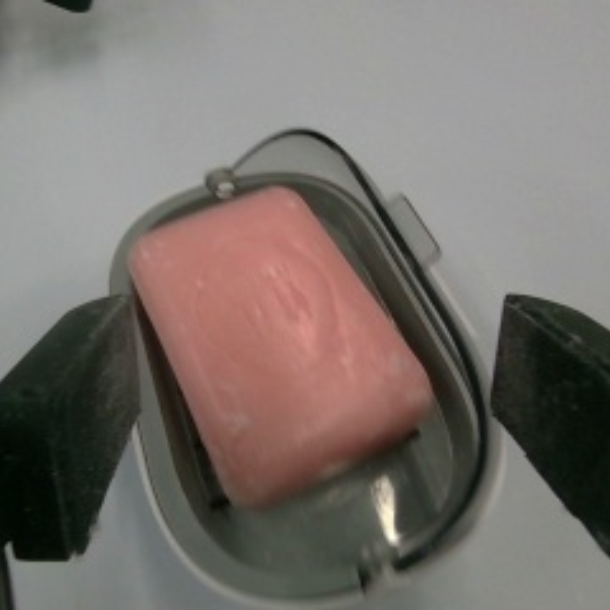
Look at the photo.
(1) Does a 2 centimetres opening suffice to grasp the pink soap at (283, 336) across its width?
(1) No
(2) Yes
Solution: (1)
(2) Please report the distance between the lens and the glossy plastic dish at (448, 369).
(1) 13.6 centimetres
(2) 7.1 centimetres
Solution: (1)
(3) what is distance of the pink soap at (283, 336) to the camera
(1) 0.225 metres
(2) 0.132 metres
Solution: (2)
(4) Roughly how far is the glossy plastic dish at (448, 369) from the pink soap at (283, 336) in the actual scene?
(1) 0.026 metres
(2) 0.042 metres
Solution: (2)
